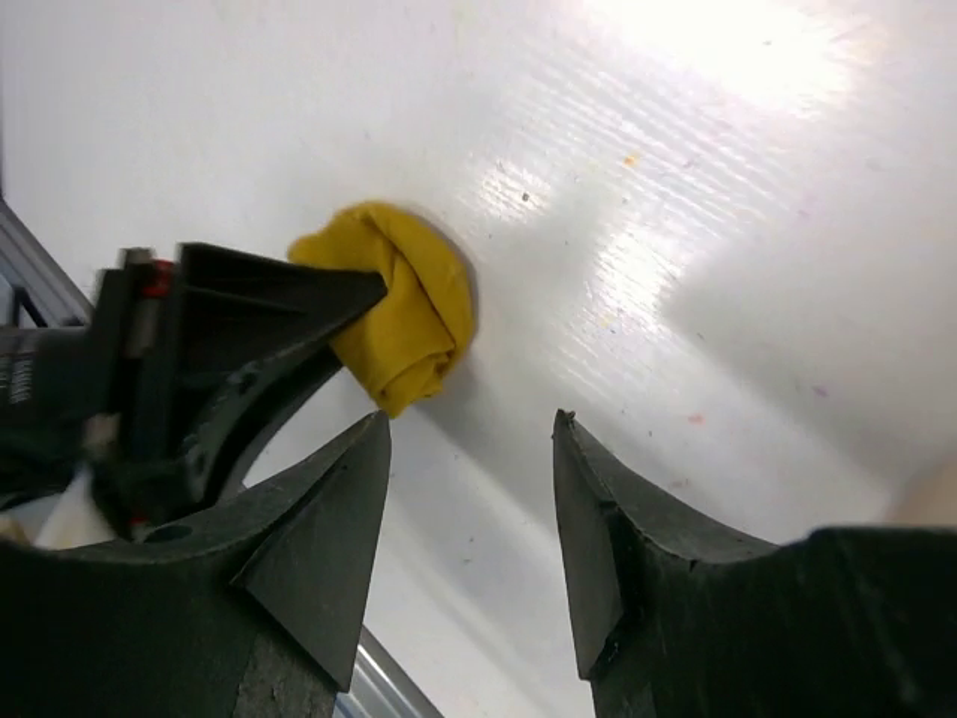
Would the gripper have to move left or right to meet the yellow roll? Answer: Left.
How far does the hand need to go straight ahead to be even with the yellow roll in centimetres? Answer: Around 9cm.
